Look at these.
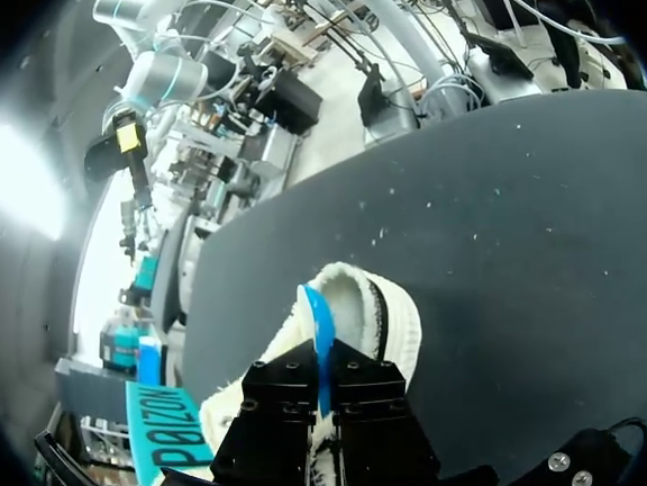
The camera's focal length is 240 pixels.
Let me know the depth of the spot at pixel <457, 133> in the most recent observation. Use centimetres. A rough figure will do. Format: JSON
{"answer_cm": 16}

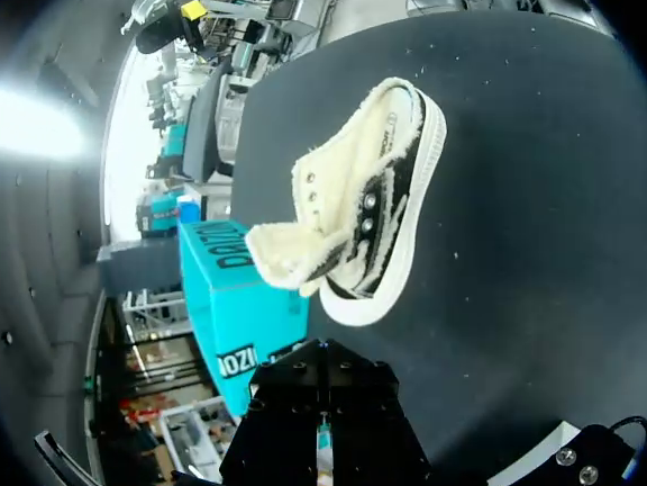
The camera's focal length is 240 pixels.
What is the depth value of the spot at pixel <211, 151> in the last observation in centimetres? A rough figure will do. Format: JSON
{"answer_cm": 106}

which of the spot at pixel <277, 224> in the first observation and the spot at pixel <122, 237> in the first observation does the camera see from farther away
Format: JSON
{"answer": "spot at pixel <122, 237> in the first observation"}

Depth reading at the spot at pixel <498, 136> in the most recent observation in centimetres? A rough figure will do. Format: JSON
{"answer_cm": 15}

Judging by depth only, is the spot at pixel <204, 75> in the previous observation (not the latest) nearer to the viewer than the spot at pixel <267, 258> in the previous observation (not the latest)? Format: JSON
{"answer": false}

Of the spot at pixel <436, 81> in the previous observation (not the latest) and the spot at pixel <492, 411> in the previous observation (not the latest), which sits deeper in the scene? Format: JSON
{"answer": "spot at pixel <436, 81> in the previous observation (not the latest)"}

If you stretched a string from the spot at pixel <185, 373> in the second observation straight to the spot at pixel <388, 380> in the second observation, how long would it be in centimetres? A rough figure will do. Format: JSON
{"answer_cm": 362}

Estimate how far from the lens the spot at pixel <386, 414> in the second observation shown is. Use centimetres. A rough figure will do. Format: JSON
{"answer_cm": 6}

